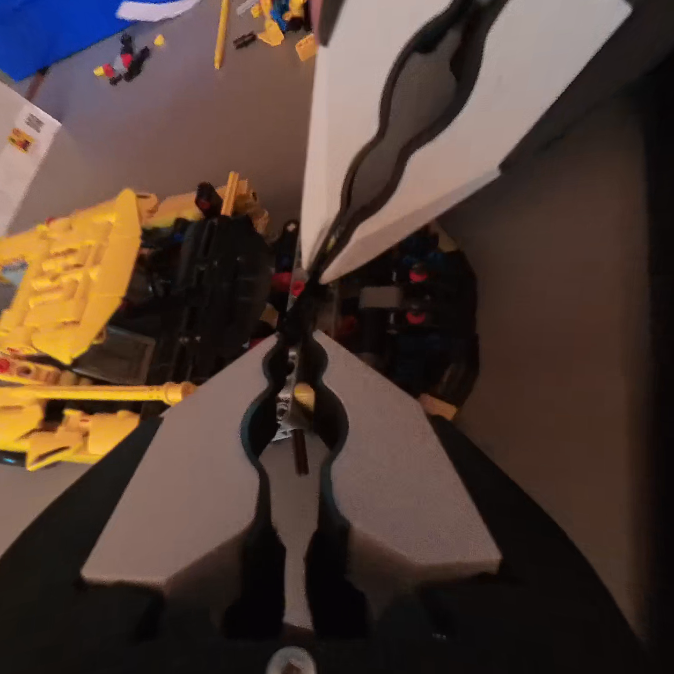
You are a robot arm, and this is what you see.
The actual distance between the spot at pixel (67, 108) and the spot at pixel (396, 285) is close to 411 mm.
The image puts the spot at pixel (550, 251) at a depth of 166 mm.
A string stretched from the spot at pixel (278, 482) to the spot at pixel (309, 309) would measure 68 mm.
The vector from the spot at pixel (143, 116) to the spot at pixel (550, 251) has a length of 309 mm.
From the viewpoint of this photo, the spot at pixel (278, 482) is 163 mm away.
